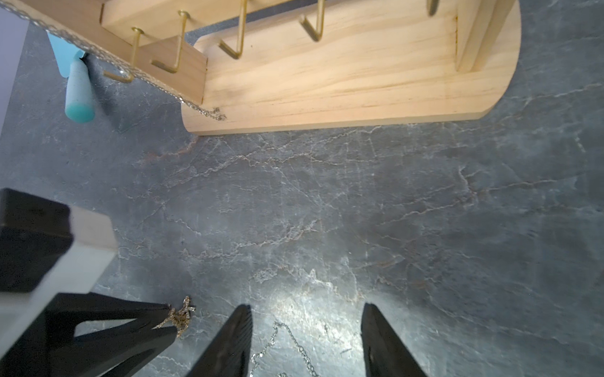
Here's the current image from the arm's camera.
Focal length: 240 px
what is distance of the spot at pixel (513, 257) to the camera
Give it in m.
0.127
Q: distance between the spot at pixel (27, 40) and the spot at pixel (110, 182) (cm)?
40.2
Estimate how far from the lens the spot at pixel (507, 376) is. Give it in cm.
12.3
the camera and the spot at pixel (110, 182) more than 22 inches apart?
no
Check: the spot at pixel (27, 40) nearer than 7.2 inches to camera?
no
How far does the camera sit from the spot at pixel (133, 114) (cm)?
27.8
